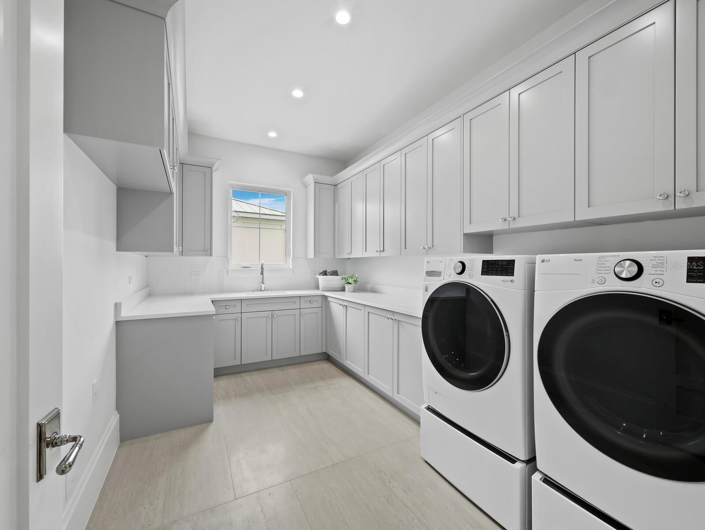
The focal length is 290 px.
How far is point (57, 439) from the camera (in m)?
0.555
